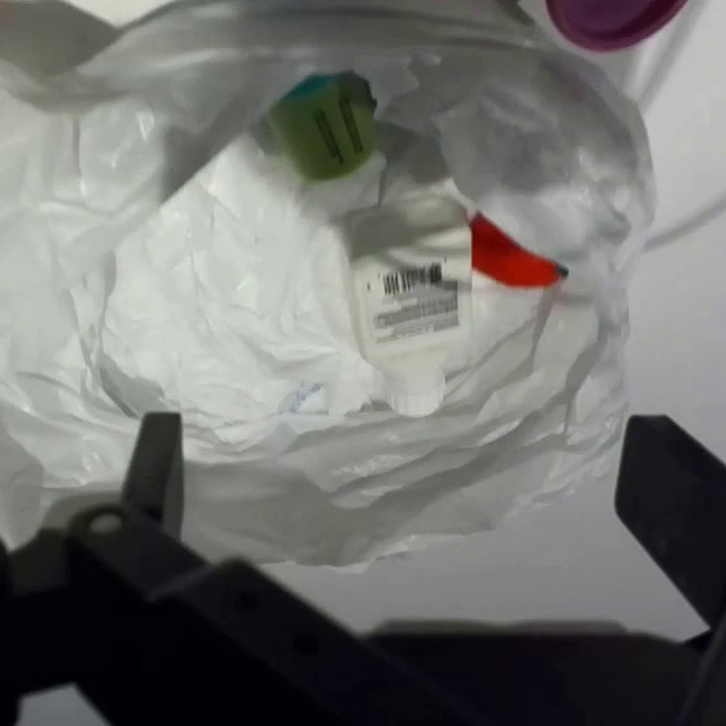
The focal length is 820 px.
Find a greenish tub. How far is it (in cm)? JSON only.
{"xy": [326, 135], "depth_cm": 31.2}
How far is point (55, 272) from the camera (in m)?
0.286
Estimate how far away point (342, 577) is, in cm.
59.4
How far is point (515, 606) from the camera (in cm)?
65.0
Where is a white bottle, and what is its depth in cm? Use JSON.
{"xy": [407, 301], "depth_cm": 38.0}
